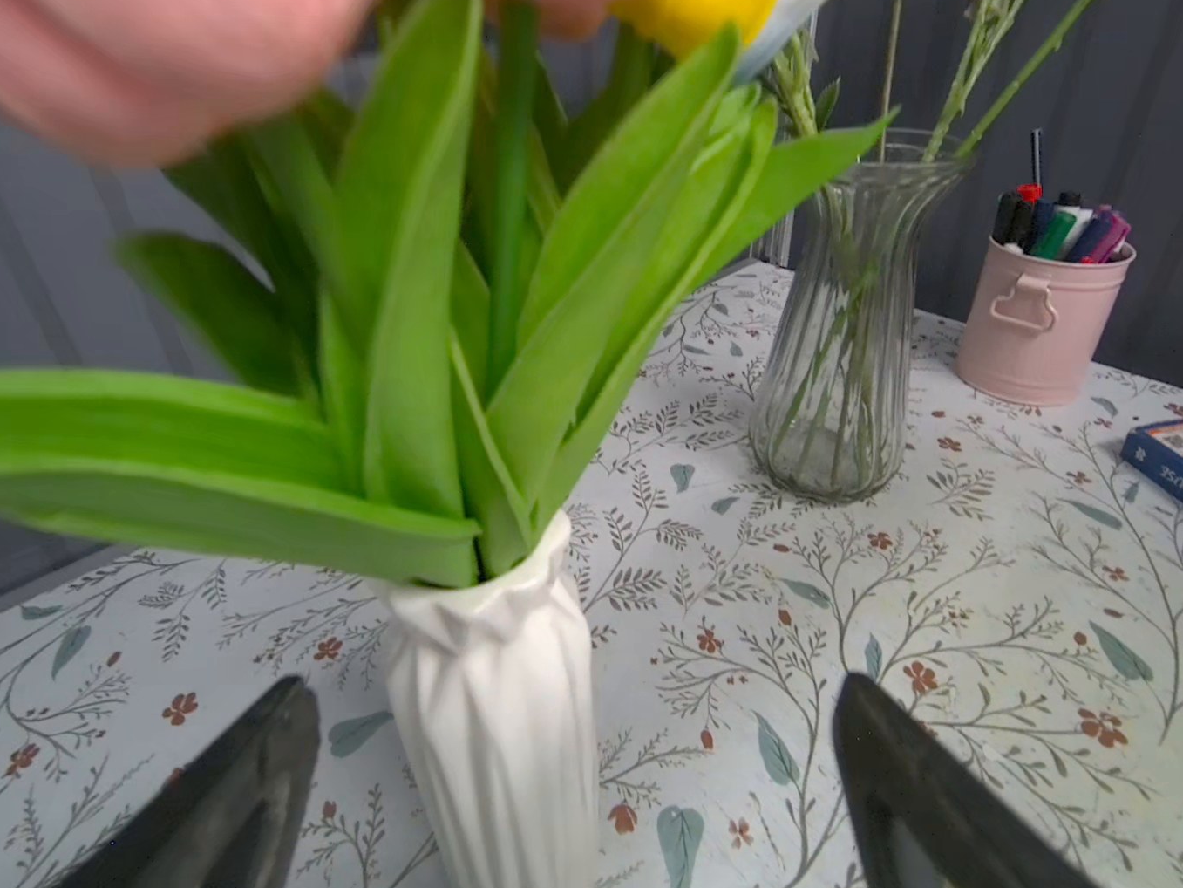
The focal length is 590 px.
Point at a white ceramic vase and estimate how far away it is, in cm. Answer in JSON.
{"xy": [491, 648], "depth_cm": 14.4}
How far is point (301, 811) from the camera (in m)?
0.09
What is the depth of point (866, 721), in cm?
8.5
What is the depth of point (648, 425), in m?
0.49
